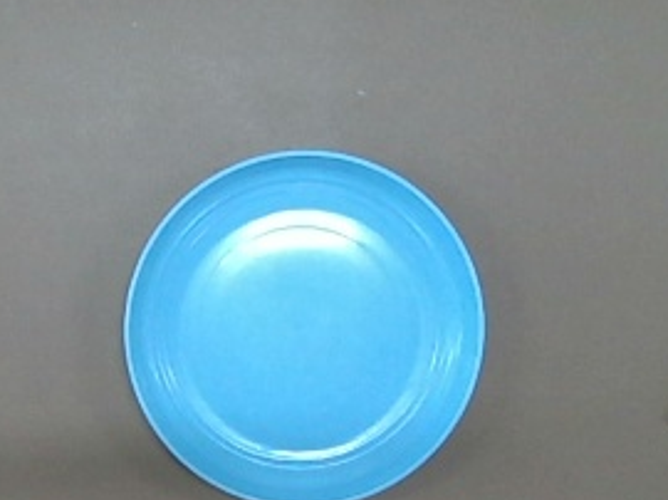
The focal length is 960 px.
Tell me the distance between the camera and point [174, 417]. (Unit: centimetres) Roughly is fine.
53 centimetres

Tell me the distance between the camera and point [174, 85]. (Unit: centimetres) Roughly is fine.
54 centimetres

Tell me the distance between the camera and point [565, 486]. (Unit: centimetres) Roughly is fine.
58 centimetres

Tell me the distance between the camera and point [609, 375]. (Unit: centimetres) Roughly is fine.
58 centimetres

Tell me the distance between the camera and point [402, 362]. (Unit: centimetres) Roughly is fine.
56 centimetres

Tell me the distance between the camera and point [644, 105]. (Unit: centimetres) Roughly is fine.
59 centimetres

